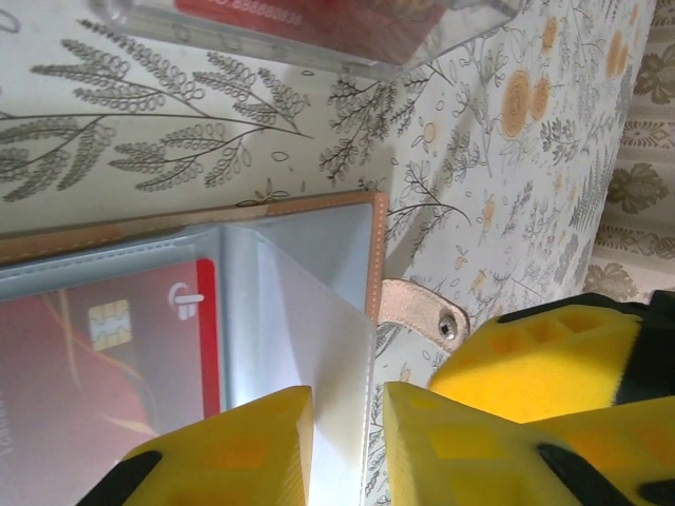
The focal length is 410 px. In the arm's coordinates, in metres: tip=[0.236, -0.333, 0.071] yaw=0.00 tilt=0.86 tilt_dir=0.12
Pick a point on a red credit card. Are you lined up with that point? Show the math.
Red credit card: at (105, 358)
Spot straight below the gripper: (235, 337)
Offset right in the picture: about -0.035 m
Offset up in the picture: about 0.010 m, after correcting for the viewing angle (in raw pixels, the point is below the landing spot)
Picture right, in the arm's axes = (cos(yaw), sin(yaw)) = (cos(0.00), sin(0.00)) = (1.000, 0.000)
Picture up, in the arm's axes = (-sin(yaw), cos(yaw)) = (0.000, 1.000)
Move = offset right * picture right + offset up * picture up = -0.035 * (1.000, 0.000) + 0.010 * (0.000, 1.000) = (-0.035, 0.010) m
Goal = tip + move = (0.236, -0.333) + (-0.035, 0.010) = (0.201, -0.323) m
Distance to move = sqrt((-0.035)^2 + 0.010^2) = 0.036 m
Lined up (within 0.02 m)? 0.036 >= 0.02, so no
